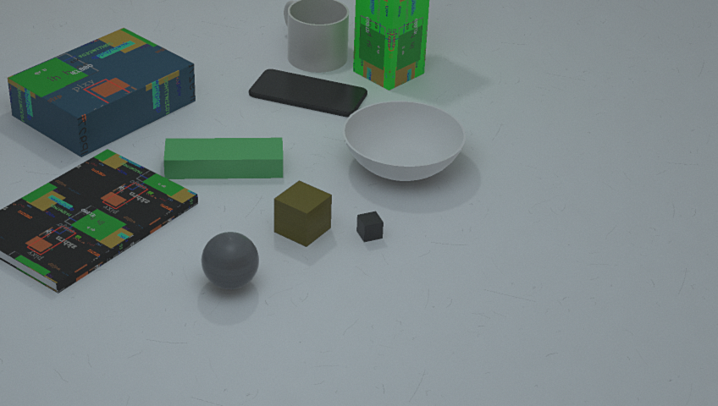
The depth of the block @ (223, 158) is 178cm.
In the comparison between the ball @ (229, 260) and pixel (392, 39), the closer to the camera is the ball @ (229, 260).
The Euclidean distance from the block @ (223, 158) to the ball @ (229, 260) measures 25cm.
